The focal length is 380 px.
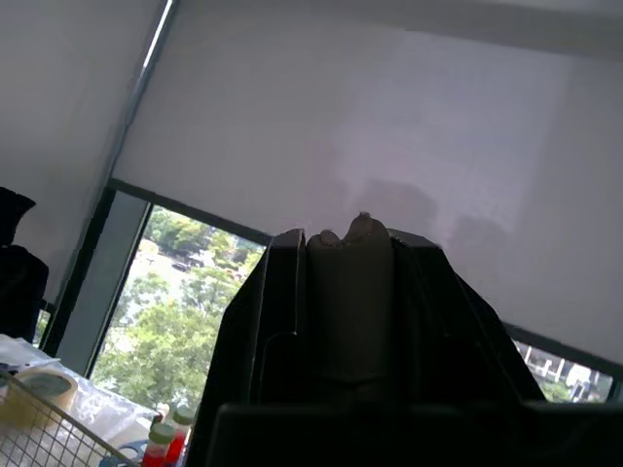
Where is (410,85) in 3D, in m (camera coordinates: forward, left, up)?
(0.924, -0.244, 0.371)

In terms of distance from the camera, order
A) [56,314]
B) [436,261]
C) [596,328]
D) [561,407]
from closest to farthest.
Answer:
[561,407] < [436,261] < [596,328] < [56,314]

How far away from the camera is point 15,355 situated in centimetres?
82.7

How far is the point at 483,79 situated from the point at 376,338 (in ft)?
3.147

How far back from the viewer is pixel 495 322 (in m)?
0.068

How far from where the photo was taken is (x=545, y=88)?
32.48 inches

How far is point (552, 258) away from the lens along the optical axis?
0.794 metres

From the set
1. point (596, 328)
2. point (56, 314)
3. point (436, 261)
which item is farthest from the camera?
point (56, 314)

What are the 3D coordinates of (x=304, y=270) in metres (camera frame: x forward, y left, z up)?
(0.080, 0.001, -0.007)

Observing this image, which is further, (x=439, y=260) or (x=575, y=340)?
(x=575, y=340)

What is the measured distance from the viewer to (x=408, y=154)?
91.6 cm

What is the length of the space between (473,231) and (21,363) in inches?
40.41

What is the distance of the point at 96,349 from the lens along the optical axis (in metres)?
1.161

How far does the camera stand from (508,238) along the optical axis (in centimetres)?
82.7

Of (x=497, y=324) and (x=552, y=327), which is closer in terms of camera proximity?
(x=497, y=324)

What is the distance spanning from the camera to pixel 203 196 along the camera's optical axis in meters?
1.087

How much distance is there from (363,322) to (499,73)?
96.6cm

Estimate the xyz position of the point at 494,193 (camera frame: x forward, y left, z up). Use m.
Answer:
(0.845, -0.413, 0.098)

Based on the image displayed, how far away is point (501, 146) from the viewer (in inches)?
33.36

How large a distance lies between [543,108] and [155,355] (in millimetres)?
1278

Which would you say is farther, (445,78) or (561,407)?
(445,78)

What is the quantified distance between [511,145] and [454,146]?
122 millimetres

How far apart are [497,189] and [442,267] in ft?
2.852
